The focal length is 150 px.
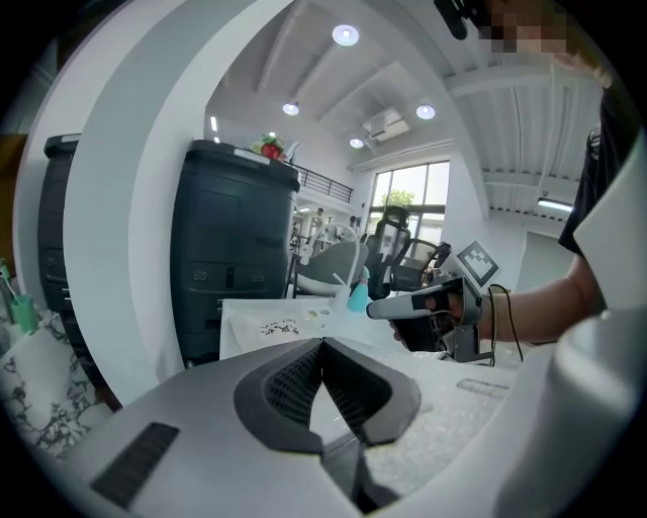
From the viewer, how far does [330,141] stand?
5.654m

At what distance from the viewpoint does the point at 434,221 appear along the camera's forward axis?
169.66 inches

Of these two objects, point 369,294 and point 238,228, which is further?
point 369,294

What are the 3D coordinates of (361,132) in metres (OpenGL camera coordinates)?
(1.594, 5.128, -4.967)

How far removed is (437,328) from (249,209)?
2.140 feet

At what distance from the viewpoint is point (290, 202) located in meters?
0.674

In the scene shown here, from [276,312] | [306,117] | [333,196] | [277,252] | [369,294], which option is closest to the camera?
[276,312]

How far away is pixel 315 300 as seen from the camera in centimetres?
64.8

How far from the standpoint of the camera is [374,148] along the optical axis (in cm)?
544.8

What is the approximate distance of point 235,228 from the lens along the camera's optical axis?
1.750 feet

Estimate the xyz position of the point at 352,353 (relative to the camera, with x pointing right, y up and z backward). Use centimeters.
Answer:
(1.9, -5.7, -8.4)

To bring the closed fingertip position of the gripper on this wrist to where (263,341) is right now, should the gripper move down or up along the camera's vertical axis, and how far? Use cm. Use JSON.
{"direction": "down", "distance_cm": 11.9}

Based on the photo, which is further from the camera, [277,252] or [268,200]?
[277,252]

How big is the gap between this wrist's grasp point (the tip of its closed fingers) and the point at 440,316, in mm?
165

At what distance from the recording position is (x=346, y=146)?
19.739 ft

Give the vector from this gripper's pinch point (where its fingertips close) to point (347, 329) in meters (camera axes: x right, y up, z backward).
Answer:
(0.099, -0.236, -0.490)

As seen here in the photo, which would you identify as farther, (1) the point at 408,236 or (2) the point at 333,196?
(2) the point at 333,196

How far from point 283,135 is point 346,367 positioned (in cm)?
689.1

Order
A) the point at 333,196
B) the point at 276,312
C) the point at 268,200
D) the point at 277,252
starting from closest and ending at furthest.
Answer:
the point at 276,312 < the point at 268,200 < the point at 277,252 < the point at 333,196

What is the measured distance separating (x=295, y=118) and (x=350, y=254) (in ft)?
21.584

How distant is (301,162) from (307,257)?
21.005ft

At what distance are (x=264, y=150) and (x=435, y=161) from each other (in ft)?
20.620

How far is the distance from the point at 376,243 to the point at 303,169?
19.020 feet

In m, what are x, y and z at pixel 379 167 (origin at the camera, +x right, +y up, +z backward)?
(2.625, 4.193, -6.062)

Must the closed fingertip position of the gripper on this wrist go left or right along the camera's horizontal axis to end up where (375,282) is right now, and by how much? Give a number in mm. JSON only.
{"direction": "right", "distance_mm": 467}

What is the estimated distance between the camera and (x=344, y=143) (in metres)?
5.878

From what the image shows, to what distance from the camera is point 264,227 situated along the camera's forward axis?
603mm
